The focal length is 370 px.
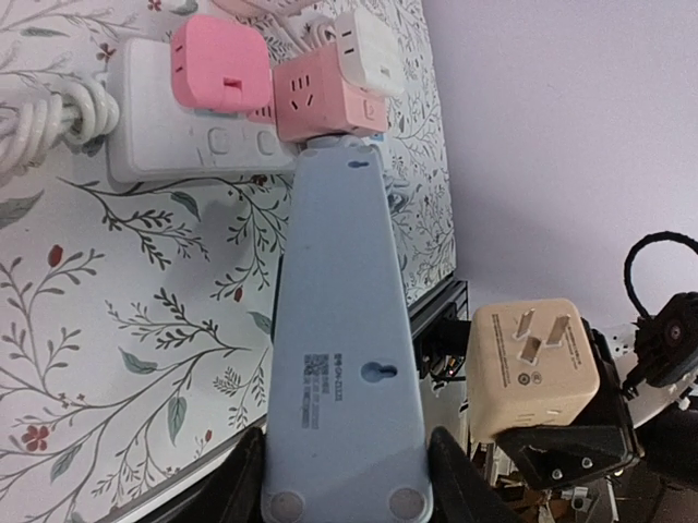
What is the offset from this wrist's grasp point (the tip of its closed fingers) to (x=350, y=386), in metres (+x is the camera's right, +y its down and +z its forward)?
(0.001, -0.017, 0.004)

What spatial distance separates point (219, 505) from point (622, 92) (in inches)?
32.59

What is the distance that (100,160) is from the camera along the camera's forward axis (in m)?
0.17

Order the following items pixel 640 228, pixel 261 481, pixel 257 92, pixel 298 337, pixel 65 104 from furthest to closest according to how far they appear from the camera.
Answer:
1. pixel 640 228
2. pixel 257 92
3. pixel 65 104
4. pixel 298 337
5. pixel 261 481

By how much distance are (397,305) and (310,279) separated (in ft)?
0.10

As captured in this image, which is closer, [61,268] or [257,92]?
[61,268]

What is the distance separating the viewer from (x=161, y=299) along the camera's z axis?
0.671ft

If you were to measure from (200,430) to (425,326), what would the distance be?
41.3 cm

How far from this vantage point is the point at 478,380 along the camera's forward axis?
156 millimetres

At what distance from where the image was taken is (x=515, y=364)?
0.482ft

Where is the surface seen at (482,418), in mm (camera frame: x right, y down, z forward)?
(63, 75, 151)

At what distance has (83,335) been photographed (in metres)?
0.16

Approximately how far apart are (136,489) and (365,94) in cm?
29.6

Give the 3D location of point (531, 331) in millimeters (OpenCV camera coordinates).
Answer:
(86, 35, 156)

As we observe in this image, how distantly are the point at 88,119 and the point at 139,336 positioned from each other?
122 millimetres

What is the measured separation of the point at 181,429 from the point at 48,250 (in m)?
0.14

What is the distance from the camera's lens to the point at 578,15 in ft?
1.78

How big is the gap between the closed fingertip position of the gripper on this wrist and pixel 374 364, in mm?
25

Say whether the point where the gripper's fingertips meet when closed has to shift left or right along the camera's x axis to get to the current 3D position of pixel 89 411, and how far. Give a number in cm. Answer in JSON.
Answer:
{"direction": "left", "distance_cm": 14.0}

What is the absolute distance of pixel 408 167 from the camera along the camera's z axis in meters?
0.53

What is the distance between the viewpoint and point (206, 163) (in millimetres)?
200

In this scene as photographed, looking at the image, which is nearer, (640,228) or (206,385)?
(206,385)

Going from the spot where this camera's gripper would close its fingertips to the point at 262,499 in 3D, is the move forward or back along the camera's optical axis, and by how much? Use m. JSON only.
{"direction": "back", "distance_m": 0.017}

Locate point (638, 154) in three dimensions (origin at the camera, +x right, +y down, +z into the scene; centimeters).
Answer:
(56.9, -19.8, 55.0)

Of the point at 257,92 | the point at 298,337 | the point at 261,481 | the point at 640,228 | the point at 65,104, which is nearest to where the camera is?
the point at 261,481

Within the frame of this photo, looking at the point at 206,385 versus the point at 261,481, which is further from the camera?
the point at 206,385

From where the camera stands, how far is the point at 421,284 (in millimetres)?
560
